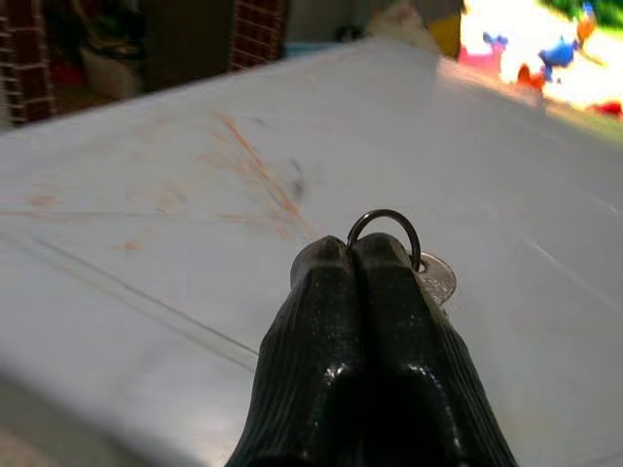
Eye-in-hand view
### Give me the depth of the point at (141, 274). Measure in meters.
About 0.127 m from the camera.

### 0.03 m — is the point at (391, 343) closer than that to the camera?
no

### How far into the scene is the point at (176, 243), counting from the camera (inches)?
Close to 5.6 in.

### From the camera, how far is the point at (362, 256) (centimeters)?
Somewhere near 8.7 cm.

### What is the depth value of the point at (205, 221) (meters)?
The depth is 0.157 m.

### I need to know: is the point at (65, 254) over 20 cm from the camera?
no

